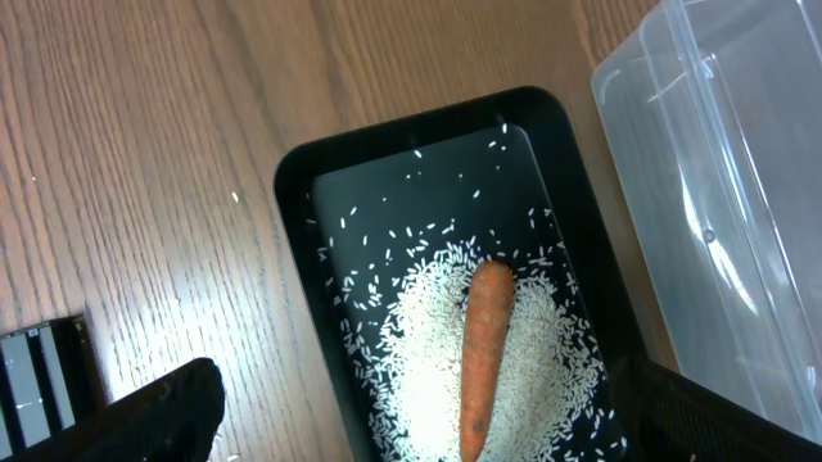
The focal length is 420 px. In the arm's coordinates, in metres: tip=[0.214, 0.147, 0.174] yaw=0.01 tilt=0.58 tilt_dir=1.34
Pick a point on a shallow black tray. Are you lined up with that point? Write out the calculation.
Shallow black tray: pixel (373, 212)
Going straight down, the gripper lands at: (368, 312)
Gap right in the image ≈ 0.002 m
Gap up in the image ≈ 0.066 m
Image right, in the arm's axes = (cos(yaw), sin(yaw)) = (cos(0.01), sin(0.01)) = (1.000, 0.010)
Image up, in the arm's axes = (-sin(yaw), cos(yaw)) = (-0.010, 1.000)
Move = gap right × image right + gap up × image up = 0.002 × (1.000, 0.010) + 0.066 × (-0.010, 1.000) = (0.001, 0.066) m
Target = tip + move = (0.214, 0.147) + (0.001, 0.066) = (0.215, 0.213) m
Length of the move = √(0.001² + 0.066²) = 0.066 m
Lined up (within 0.02 m)? 0.066 ≥ 0.02, so no
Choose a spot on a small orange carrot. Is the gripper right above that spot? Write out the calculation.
Small orange carrot: pixel (482, 340)
Going straight down, the gripper lands at: (368, 312)
Gap right in the image ≈ 0.069 m
Gap up in the image ≈ -0.016 m
Image right, in the arm's axes = (cos(yaw), sin(yaw)) = (cos(0.01), sin(0.01)) = (1.000, 0.010)
Image up, in the arm's axes = (-sin(yaw), cos(yaw)) = (-0.010, 1.000)
Move = gap right × image right + gap up × image up = 0.069 × (1.000, 0.010) + (-0.016) × (-0.010, 1.000) = (0.069, -0.015) m
Target = tip + move = (0.214, 0.147) + (0.069, -0.015) = (0.283, 0.132) m
Length of the move = √(0.069² + (-0.015)²) = 0.071 m
Lined up (within 0.02 m)? 0.071 ≥ 0.02, so no
